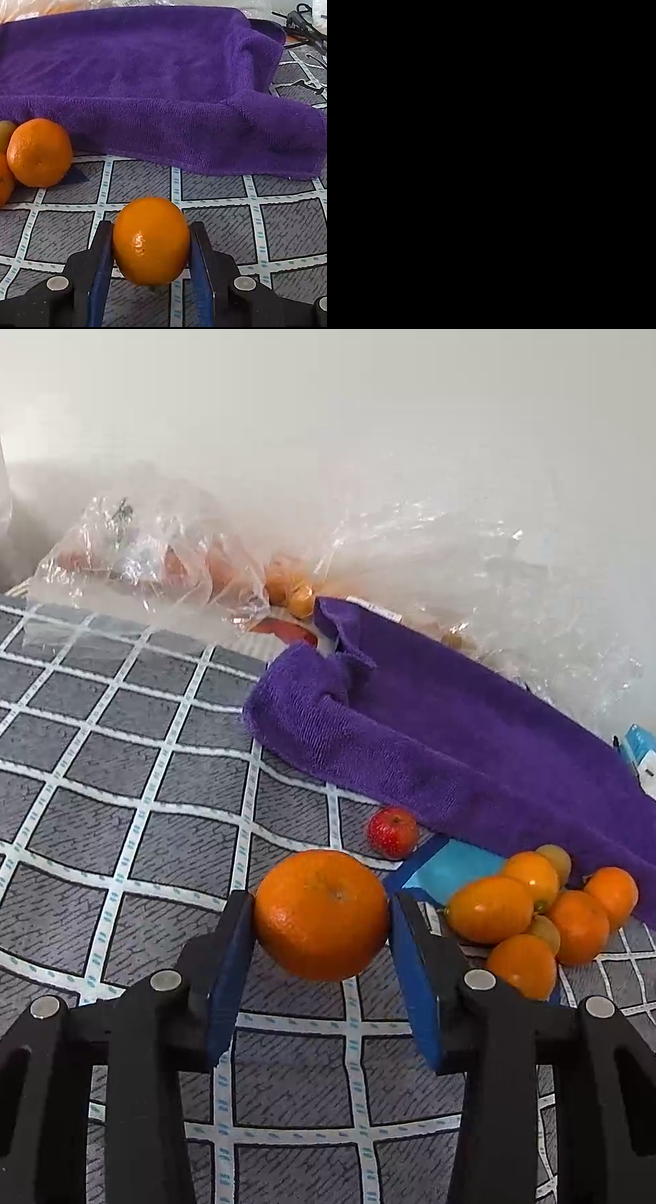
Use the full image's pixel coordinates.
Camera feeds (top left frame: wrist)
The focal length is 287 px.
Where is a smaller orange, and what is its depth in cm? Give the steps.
Position in the image: (151, 240)
Edges: (112, 240), (189, 243)
Span in pixels = sqrt((189 - 112)**2 + (243 - 240)**2) = 77 px
Actual span ~ 2.8 cm
Depth = focal length * actual span / span in pixels = 287 * 2.8 / 77 = 10.4 cm
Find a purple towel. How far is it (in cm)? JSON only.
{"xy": [118, 83], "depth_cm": 24.1}
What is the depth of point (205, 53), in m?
0.269
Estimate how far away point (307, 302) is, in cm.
10.4
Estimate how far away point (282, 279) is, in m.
0.115
